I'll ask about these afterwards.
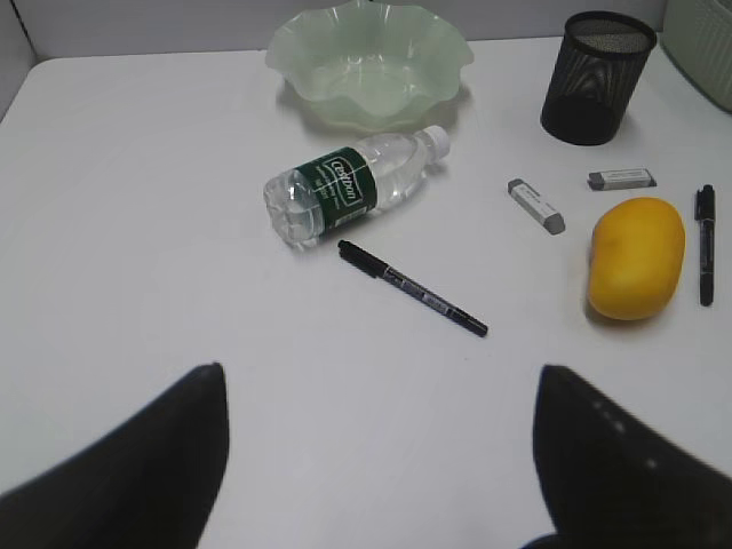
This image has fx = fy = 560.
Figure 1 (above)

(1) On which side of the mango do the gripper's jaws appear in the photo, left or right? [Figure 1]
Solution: left
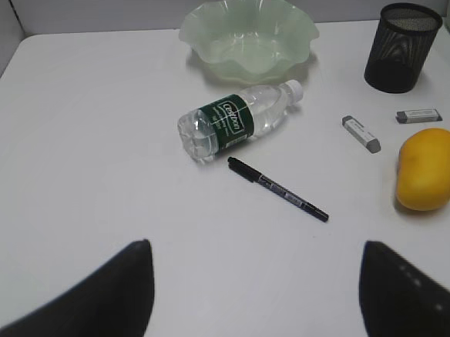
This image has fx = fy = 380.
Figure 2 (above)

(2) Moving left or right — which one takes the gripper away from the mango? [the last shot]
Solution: left
